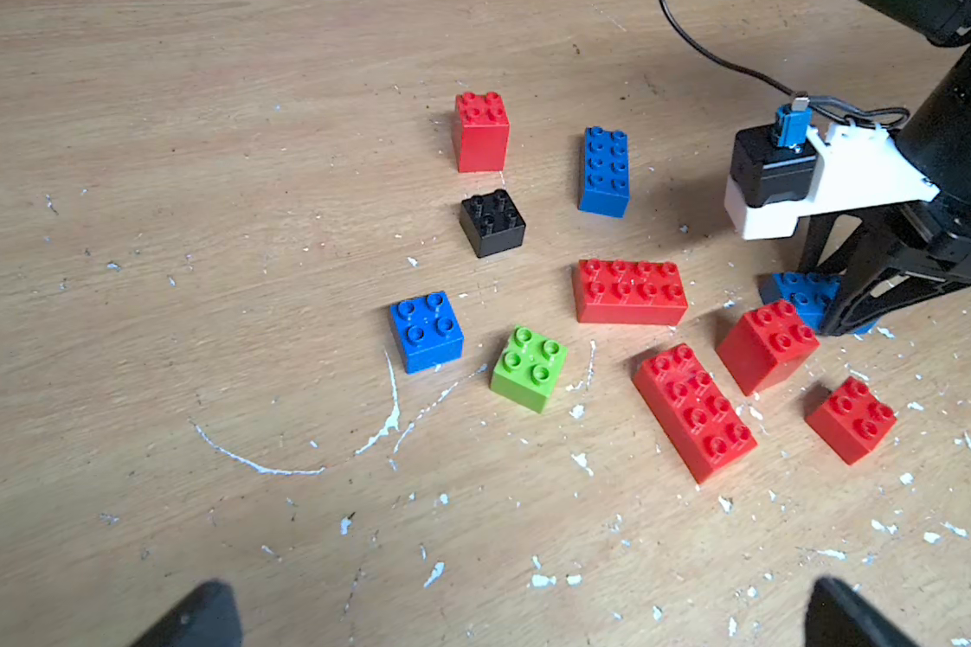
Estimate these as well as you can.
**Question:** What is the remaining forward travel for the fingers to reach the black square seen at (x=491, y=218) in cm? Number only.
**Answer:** 27.2

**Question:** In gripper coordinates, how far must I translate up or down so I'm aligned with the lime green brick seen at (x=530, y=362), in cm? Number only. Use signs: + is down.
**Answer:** 9.1

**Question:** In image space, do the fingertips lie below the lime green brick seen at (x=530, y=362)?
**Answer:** yes

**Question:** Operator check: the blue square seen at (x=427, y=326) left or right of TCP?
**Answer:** left

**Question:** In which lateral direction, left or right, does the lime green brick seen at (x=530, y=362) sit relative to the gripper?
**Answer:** right

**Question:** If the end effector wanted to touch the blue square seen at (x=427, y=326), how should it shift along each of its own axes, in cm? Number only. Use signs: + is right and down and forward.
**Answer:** -4.1, 7.6, 20.4

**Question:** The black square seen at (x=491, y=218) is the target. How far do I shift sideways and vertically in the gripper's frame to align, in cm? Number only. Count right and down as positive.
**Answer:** -0.8, 4.5

